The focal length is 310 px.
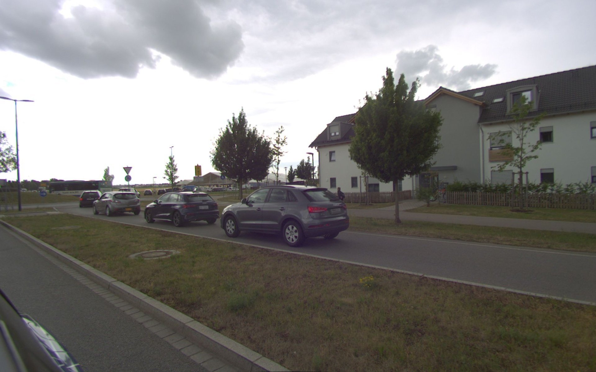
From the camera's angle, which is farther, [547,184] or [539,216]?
[547,184]

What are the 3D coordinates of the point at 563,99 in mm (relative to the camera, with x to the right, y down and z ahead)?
(18794, -5819, 21562)

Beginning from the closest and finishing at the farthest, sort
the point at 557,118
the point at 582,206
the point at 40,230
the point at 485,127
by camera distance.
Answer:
the point at 40,230
the point at 582,206
the point at 557,118
the point at 485,127

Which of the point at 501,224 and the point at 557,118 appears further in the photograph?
the point at 557,118

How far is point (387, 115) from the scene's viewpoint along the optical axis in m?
13.5

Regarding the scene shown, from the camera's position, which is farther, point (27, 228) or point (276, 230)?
point (27, 228)

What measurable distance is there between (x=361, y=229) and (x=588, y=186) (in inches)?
632

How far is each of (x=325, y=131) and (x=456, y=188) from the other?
1823 centimetres

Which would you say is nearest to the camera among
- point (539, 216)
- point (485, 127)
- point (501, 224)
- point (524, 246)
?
point (524, 246)

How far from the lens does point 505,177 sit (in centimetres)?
2350

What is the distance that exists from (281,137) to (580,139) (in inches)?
871

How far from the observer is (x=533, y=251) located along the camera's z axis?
22.4 feet

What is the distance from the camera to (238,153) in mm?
20696

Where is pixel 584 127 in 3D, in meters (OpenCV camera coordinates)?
(19.18, -3.66, 20.43)

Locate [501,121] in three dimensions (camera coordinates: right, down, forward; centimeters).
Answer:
(1543, -460, 2293)

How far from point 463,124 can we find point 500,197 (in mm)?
7508

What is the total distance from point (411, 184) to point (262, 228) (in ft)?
74.8

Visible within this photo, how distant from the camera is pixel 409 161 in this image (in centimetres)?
1319

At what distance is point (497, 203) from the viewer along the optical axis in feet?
67.2

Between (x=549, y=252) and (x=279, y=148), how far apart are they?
81.6ft

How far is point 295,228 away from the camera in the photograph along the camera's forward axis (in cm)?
767

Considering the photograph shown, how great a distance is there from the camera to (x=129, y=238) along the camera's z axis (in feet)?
29.2

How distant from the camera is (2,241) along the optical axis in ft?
31.7
